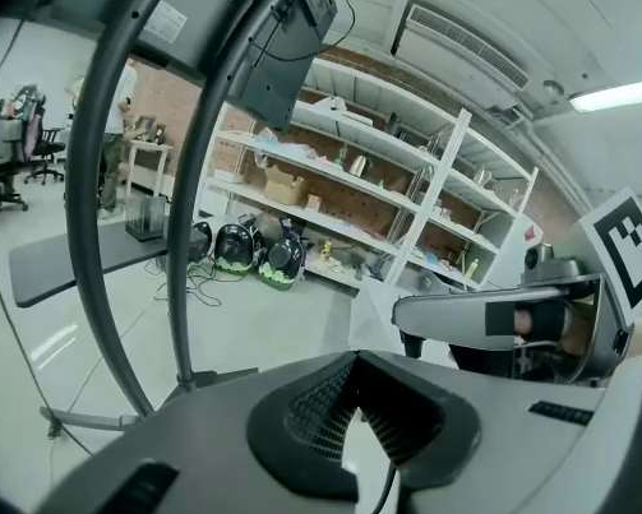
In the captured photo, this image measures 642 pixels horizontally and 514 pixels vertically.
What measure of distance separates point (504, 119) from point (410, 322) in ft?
10.195

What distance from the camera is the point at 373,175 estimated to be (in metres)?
2.063

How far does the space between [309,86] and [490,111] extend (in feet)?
7.180

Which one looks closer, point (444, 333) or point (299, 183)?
point (444, 333)

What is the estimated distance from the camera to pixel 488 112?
1461 millimetres

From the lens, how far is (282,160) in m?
2.138

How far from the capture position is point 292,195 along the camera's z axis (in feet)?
5.348

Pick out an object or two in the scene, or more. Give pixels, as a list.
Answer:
- thin black cable (382, 499)

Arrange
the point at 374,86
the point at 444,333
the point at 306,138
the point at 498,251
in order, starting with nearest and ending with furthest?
1. the point at 444,333
2. the point at 374,86
3. the point at 498,251
4. the point at 306,138

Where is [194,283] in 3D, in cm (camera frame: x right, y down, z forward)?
(-89.4, 18.3, 127.2)

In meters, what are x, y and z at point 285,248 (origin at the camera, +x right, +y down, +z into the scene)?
(-0.280, -0.070, 1.519)

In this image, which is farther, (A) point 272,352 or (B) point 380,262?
(B) point 380,262

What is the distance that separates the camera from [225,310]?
116.9 centimetres

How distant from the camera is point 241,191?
1.664 meters

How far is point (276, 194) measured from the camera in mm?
1613

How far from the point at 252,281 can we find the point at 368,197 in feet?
5.081

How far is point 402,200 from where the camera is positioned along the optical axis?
58.34 inches

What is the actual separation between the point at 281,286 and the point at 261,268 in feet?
0.726
